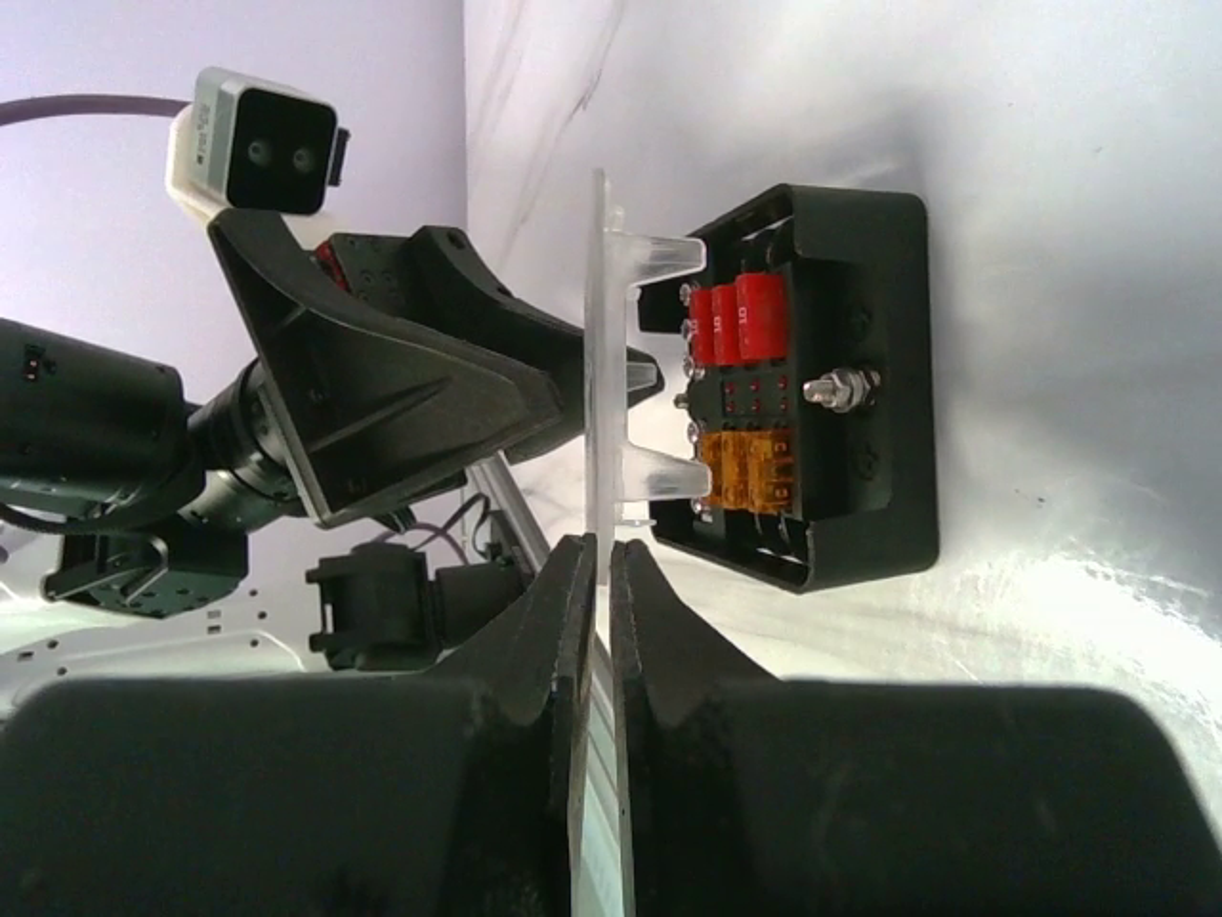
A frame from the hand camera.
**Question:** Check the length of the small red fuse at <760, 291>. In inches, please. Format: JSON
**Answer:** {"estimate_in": 0.8}

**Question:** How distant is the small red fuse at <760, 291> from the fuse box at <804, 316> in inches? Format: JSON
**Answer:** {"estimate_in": 0.4}

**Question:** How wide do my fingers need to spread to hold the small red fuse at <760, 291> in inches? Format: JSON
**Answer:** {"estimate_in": 0.4}

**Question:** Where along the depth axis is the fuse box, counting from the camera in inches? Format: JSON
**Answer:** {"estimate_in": 6.6}

